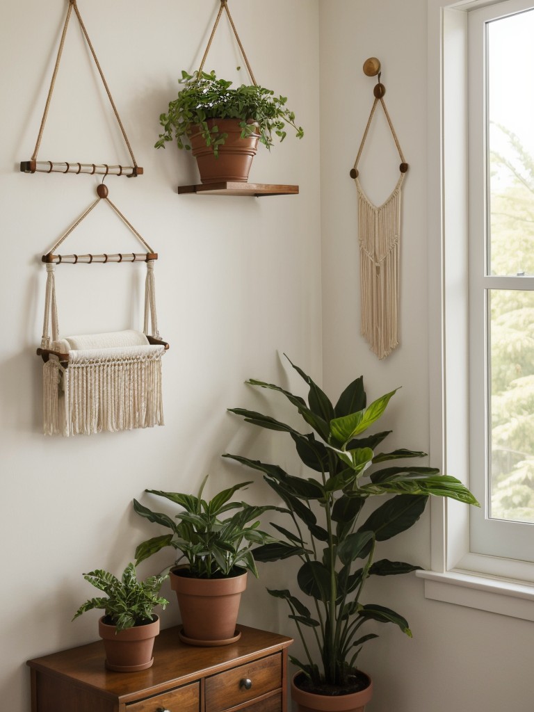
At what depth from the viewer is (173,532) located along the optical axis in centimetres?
224

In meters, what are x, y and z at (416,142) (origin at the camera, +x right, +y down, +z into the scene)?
(0.43, -0.62, 2.38)

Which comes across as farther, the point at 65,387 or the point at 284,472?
the point at 284,472

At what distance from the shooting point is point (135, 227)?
7.07 feet

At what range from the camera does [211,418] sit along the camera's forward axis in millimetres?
2363

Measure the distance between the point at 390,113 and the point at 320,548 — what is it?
1.36 meters

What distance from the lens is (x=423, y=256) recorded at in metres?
2.37

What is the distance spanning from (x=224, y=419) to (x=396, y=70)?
3.78 feet

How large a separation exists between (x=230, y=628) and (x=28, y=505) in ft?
1.96

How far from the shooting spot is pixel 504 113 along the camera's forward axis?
90.5 inches

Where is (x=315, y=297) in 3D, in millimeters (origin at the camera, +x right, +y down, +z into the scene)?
(157, -191, 2654)

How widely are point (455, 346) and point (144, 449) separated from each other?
93 cm

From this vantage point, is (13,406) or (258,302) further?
(258,302)

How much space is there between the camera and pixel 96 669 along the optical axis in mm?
1877

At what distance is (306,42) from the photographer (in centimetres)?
260

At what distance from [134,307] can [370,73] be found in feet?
3.36

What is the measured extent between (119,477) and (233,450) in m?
0.41

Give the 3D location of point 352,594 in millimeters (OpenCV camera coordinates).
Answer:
(268, 752, 2578)

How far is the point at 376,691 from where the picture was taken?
2.52m

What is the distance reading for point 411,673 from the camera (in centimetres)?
241

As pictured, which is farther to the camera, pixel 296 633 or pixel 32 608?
pixel 296 633
